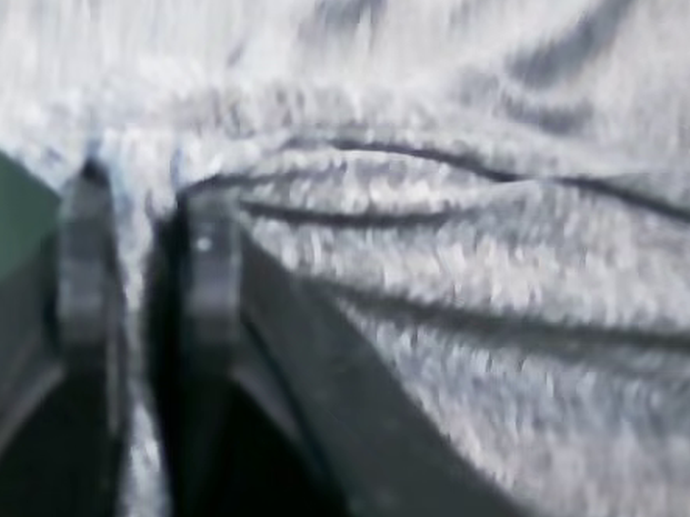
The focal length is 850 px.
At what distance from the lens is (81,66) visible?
19.8 cm

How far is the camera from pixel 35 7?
7.92 inches

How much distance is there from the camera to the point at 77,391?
83 mm

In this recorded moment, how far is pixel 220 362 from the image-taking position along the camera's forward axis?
86mm

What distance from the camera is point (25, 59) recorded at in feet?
0.642

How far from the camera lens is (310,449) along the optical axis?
0.074m

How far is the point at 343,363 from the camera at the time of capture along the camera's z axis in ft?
0.276
